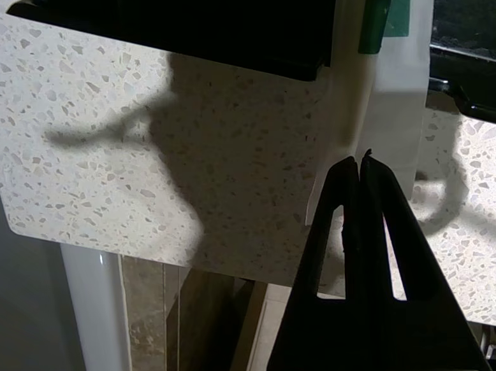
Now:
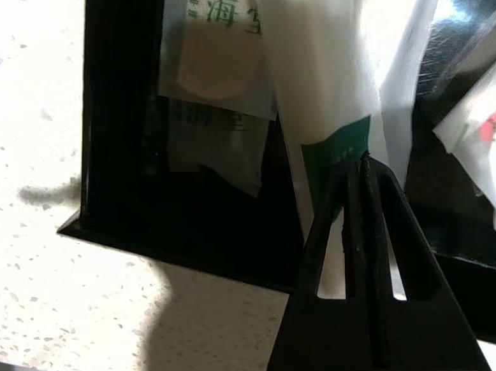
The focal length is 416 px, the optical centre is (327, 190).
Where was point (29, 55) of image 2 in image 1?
out of view
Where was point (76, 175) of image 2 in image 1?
out of view
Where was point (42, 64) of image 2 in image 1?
out of view
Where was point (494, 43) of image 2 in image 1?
out of view
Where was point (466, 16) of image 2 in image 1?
out of view
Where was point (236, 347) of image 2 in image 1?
[252, 204]
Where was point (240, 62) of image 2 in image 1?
out of view
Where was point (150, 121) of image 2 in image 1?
out of view
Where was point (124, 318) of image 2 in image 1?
[131, 177]
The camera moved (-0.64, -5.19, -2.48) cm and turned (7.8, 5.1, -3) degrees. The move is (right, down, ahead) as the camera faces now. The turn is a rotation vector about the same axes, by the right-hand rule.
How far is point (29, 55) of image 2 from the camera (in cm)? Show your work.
Match in image 1: out of view, so can't triangulate
Estimated depth: about 15.7 cm
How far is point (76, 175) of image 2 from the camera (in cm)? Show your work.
Match in image 1: out of view, so can't triangulate
Estimated depth: about 17.8 cm
